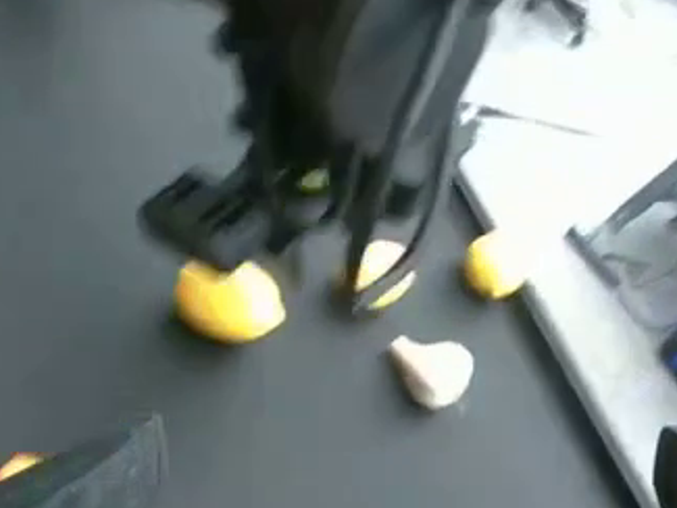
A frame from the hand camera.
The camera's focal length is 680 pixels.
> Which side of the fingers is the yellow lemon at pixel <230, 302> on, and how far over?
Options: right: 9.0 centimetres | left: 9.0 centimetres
left: 9.0 centimetres
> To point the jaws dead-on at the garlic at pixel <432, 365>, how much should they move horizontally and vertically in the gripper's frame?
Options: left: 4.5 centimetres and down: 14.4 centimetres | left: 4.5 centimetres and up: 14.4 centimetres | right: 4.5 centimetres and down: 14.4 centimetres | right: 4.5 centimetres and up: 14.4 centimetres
right: 4.5 centimetres and down: 14.4 centimetres
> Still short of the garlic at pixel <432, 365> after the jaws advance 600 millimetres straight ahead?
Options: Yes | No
No
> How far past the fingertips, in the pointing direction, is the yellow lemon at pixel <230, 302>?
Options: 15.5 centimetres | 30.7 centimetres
30.7 centimetres
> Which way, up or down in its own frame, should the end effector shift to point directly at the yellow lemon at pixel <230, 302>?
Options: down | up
down
